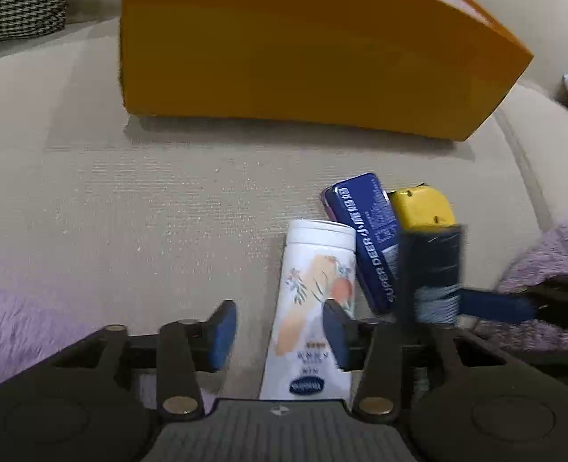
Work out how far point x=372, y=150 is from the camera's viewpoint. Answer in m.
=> 0.250 m.
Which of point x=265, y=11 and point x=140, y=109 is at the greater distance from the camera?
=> That would be point x=140, y=109.
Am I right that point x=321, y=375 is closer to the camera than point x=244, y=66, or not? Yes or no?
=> yes
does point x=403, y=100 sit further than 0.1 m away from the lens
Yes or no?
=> yes
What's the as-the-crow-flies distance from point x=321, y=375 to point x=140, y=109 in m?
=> Best guess: 0.183 m.
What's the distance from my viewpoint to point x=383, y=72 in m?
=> 0.189 m or so.
